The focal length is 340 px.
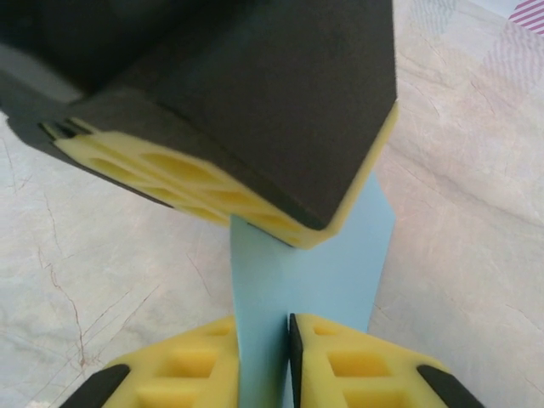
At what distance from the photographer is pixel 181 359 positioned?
0.227 feet

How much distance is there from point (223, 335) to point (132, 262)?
0.088 m

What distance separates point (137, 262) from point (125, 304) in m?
0.020

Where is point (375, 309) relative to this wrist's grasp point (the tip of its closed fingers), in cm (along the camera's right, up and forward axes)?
(4.6, -1.1, 5.5)

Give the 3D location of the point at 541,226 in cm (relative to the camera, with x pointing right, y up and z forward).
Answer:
(16.0, -1.2, 19.4)

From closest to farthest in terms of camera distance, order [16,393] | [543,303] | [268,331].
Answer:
1. [268,331]
2. [16,393]
3. [543,303]

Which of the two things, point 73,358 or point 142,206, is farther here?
point 142,206

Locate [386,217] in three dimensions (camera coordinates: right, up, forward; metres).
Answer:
(0.064, -0.006, 0.180)

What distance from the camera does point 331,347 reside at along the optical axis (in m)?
0.069

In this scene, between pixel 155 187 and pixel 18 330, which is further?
pixel 18 330

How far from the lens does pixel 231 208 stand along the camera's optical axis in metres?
0.063

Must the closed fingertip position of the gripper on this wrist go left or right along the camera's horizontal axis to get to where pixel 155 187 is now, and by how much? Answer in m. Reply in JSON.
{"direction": "left", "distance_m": 0.026}

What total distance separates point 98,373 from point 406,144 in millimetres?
225

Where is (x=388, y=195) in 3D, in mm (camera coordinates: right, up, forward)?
(70, 6, 195)

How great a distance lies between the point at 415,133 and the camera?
24.2 cm

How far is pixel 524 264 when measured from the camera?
17.4 cm

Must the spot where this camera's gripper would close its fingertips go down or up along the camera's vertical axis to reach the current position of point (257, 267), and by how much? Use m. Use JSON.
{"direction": "up", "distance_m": 0.021}

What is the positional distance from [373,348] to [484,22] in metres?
0.507

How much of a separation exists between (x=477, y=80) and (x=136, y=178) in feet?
1.140

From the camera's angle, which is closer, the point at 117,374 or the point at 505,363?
the point at 117,374

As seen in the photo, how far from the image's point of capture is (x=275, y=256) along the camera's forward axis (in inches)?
3.34

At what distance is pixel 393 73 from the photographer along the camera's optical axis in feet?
0.217

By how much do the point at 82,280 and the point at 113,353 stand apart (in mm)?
36

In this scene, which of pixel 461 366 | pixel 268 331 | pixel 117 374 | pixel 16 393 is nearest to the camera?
pixel 117 374

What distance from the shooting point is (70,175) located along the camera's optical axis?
0.178 meters

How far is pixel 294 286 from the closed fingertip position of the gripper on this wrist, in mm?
14

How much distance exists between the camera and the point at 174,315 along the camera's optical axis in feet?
0.444
